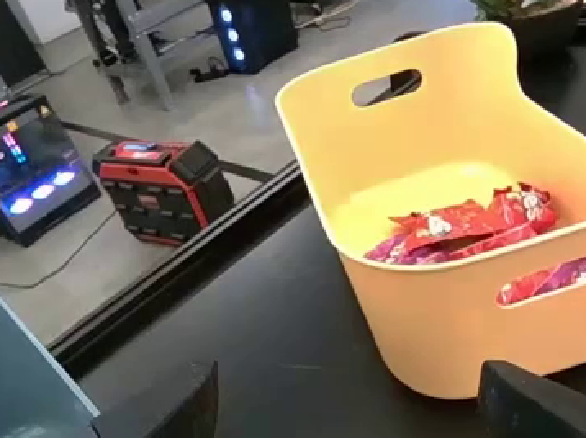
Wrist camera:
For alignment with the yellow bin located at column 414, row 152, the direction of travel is right.
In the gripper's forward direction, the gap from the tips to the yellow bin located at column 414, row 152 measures 38.2 centimeters.
